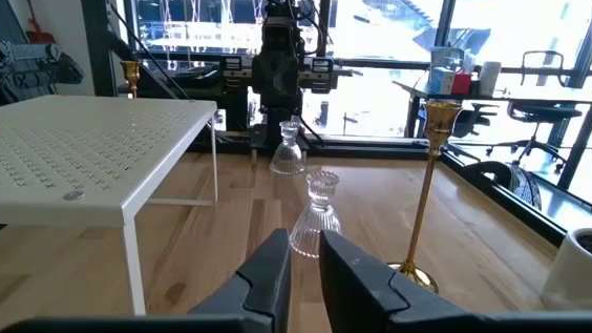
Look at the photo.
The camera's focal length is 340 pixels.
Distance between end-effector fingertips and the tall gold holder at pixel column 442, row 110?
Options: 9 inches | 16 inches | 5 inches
9 inches
